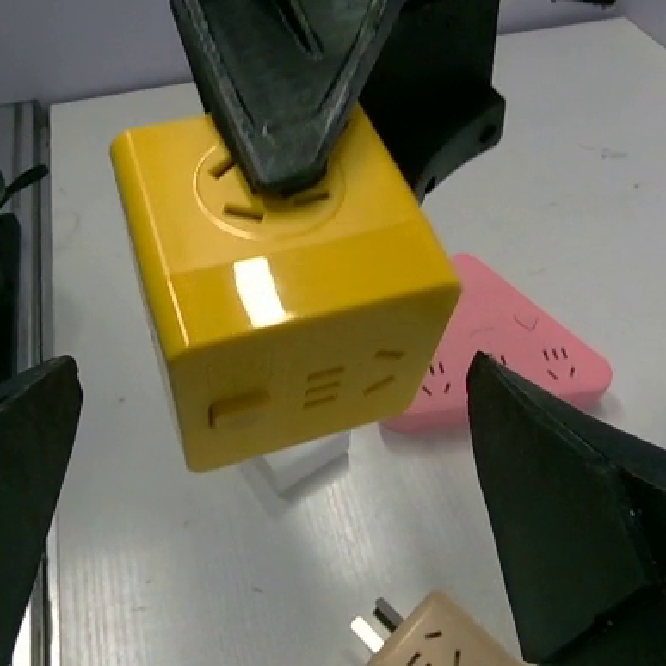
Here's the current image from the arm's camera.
Input: Sweeping the gripper from the image's right edge toward its left edge, which object does it meet first, the yellow cube at (x=302, y=308) or the plug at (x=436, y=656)?
Output: The plug
Input: For an observer way out past the plug and the yellow cube at (x=302, y=308), facing the camera, which would be the foreground object, the plug or the yellow cube at (x=302, y=308)?
Output: The plug
Input: To close the sideways distance to the plug, should the arm shift left or right as seen by the wrist camera?
Output: Right
Input: In a camera frame with z pointing forward, is the z-offset from the yellow cube at (x=302, y=308) to the plug negative or positive?
Output: Positive
